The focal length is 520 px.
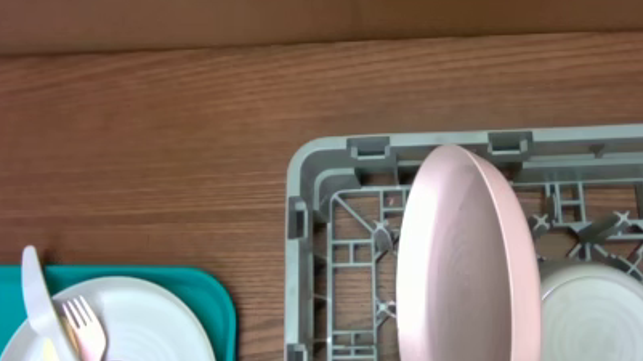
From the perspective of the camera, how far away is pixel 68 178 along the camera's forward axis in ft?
1.672

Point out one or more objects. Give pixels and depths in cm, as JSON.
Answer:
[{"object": "pale pinkish-white plate", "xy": [465, 315], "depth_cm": 32.0}, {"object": "white bowl", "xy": [603, 347], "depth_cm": 29.1}]

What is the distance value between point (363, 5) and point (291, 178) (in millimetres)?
179

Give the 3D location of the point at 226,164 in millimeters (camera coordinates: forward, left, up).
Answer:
(483, 83, 14)

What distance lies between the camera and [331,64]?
49.4 cm

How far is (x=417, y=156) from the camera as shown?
365 millimetres

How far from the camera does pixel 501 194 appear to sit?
23.9 cm

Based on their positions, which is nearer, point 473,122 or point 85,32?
point 473,122

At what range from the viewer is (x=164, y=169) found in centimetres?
49.4

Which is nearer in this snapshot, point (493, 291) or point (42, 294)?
point (493, 291)

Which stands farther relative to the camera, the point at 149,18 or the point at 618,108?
the point at 149,18

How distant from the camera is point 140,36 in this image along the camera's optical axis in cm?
51.2

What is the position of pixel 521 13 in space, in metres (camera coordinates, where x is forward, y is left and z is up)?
(0.437, -0.173, 0.144)

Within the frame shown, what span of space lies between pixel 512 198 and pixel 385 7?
0.260 metres

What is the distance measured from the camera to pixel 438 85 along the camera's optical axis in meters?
0.467

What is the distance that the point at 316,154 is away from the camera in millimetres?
363

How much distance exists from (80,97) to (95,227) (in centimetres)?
13.3

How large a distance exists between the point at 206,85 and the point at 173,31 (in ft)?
0.182
